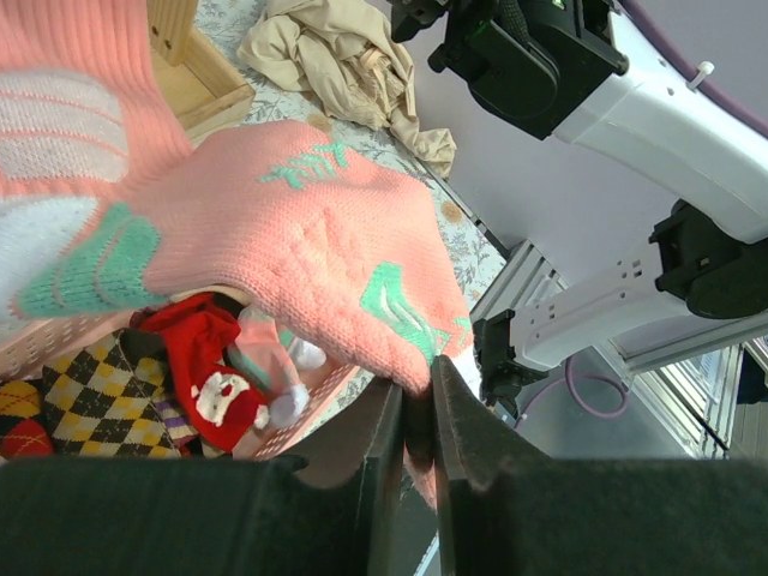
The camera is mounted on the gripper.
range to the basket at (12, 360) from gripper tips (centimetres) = 39.9
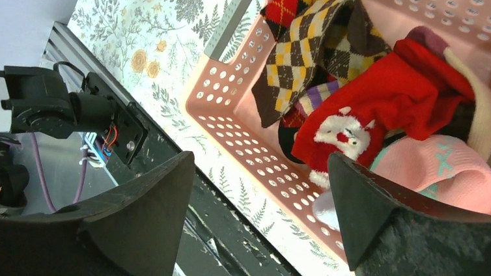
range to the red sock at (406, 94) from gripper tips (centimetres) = 13.6
